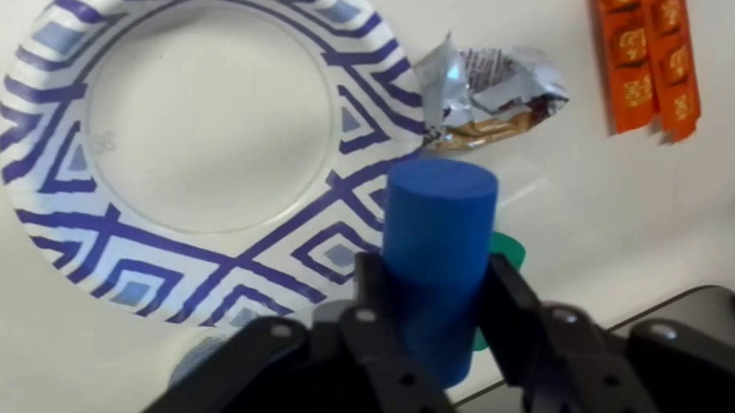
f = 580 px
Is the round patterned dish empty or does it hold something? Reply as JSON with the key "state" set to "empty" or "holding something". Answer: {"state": "empty"}
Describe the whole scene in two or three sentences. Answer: A black gripper reaches in from the bottom of the photo around a blue cylinder, with a green object partly hidden behind it. A white dish with a purple-blue geometric rim sits on a pale surface to the left. A crumpled silver wrapper lies near the top middle, and orange-red packets are at the top right.
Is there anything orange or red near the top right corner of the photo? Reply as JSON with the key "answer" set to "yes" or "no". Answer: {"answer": "yes"}
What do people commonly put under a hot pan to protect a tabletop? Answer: A trivet
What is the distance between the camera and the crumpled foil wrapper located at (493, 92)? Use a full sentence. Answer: From the look of it, the crumpled foil wrapper located at (493, 92) is 24.3 cm from the camera.
